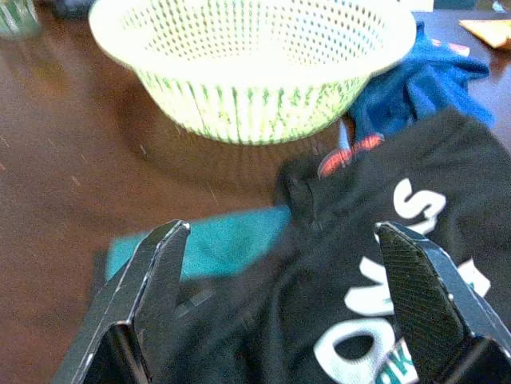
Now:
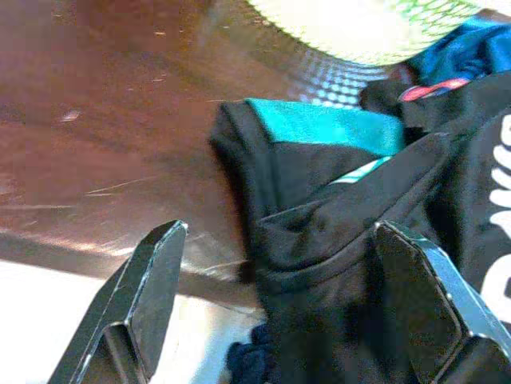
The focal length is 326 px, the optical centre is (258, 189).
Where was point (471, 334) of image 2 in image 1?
on the gripper
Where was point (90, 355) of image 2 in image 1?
on the gripper
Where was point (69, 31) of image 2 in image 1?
out of view
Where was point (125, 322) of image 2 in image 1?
on the gripper
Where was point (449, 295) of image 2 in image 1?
on the gripper
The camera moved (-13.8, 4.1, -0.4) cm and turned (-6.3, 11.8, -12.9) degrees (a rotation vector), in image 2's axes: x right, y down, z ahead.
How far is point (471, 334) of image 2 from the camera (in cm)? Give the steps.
Same point in image 1: it moves with the camera, so can't triangulate
Depth ≈ 6.2 cm
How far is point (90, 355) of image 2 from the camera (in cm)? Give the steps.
Same point in image 1: it moves with the camera, so can't triangulate
Depth ≈ 5.8 cm
